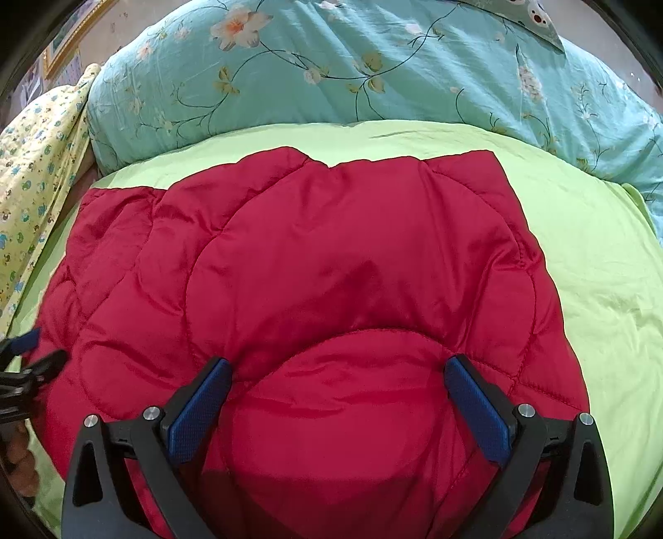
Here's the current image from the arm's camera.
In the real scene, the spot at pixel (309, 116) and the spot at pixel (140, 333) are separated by 17.4 in, point to point.
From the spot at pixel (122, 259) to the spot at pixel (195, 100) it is 16.4 in.
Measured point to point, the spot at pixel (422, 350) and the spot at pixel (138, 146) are 28.6 in apart.
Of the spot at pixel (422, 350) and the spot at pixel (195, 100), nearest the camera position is the spot at pixel (422, 350).
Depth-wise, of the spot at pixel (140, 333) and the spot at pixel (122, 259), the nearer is the spot at pixel (140, 333).
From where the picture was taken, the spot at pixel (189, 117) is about 14.9 in away.
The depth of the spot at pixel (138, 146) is 16.7 in.
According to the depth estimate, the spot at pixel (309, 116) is 15.3 in from the camera.
